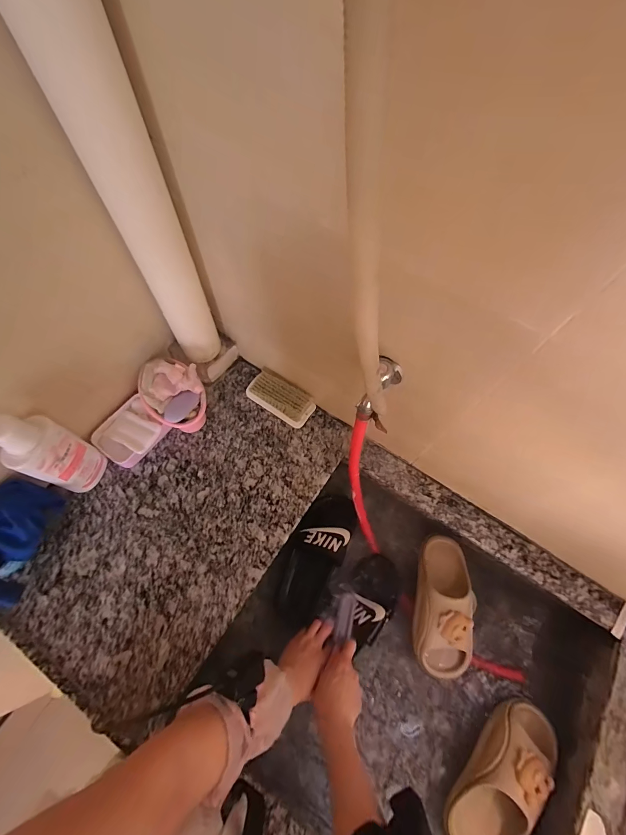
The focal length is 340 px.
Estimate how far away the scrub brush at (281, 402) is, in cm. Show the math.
Edges: (253, 379), (310, 417)
Actual size across the view ≈ 13.8 cm
Size in pixels = √((310 - 253)² + (417 - 379)²) = 69 px
Distance = focal length × actual size / size in pixels = 340 × 13.8 / 69 = 68.0 cm
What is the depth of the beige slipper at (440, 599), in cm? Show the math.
Edges: (449, 537), (439, 679)
Actual size across the view ≈ 27.0 cm
Size in pixels = √((449 - 439)² + (679 - 537)²) = 142 px
Distance = focal length × actual size / size in pixels = 340 × 27.0 / 142 = 64.6 cm
